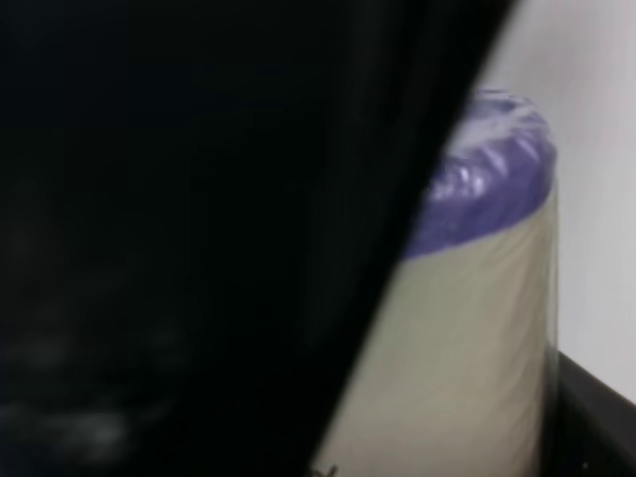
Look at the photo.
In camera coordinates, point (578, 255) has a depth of 31.8 cm.
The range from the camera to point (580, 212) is 31.8 cm.
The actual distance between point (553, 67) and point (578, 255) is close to 10.0 cm.
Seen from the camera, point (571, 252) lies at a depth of 31.8 cm.
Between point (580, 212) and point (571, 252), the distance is 2.2 cm.
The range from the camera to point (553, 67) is 32.0 cm.
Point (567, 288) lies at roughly 31.8 cm from the camera.
